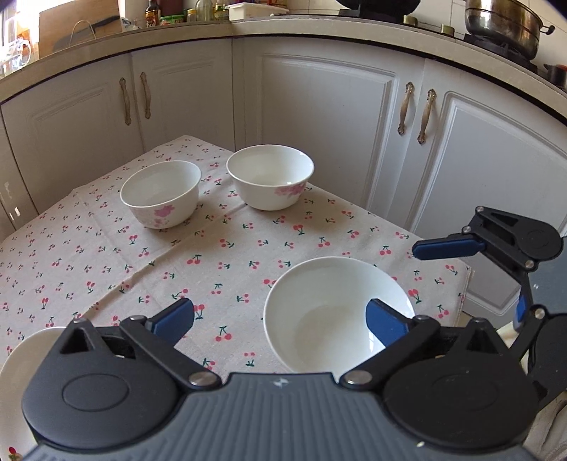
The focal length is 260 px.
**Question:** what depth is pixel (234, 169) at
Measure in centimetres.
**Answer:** 34.2 centimetres.

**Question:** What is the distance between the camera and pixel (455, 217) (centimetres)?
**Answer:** 59.9 centimetres.

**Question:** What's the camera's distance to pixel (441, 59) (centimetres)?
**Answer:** 40.3 centimetres.

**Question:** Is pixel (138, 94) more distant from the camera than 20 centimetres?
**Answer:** Yes.

